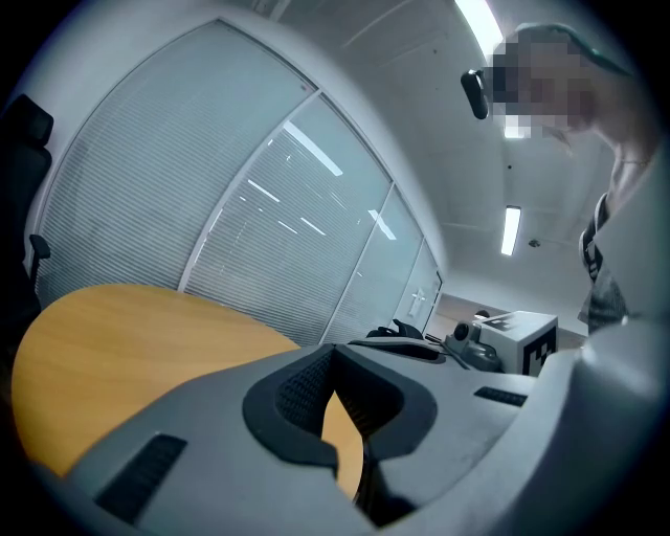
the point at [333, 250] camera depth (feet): 4.0
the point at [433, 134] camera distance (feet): 5.1
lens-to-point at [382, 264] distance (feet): 5.4
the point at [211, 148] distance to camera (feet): 1.9
